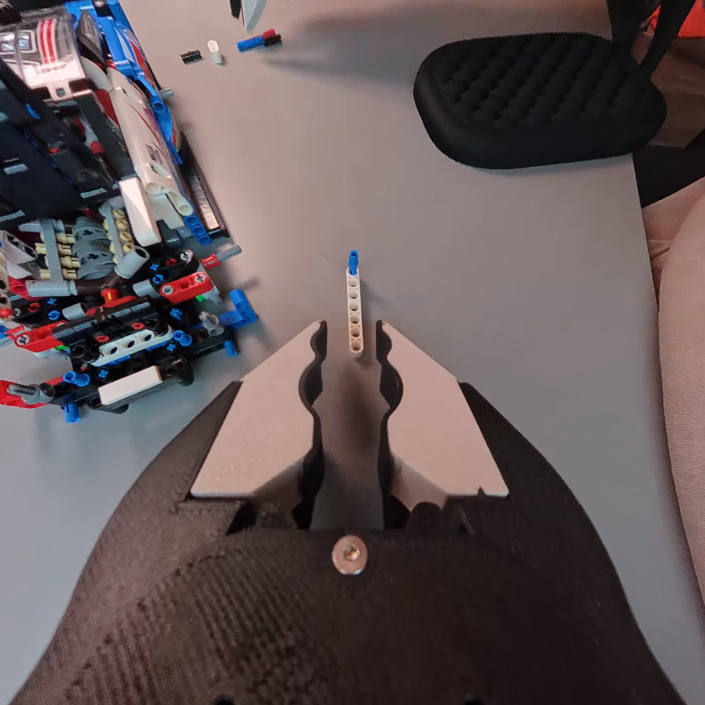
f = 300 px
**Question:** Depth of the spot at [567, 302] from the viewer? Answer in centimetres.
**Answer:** 18 centimetres

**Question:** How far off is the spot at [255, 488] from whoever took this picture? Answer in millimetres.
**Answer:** 64 millimetres

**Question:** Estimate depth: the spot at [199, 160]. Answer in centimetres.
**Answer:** 21 centimetres

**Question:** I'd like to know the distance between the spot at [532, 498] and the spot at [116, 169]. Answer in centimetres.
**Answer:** 21 centimetres

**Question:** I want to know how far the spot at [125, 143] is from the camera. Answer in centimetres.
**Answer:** 15 centimetres

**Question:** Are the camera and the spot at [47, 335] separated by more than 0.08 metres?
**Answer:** yes

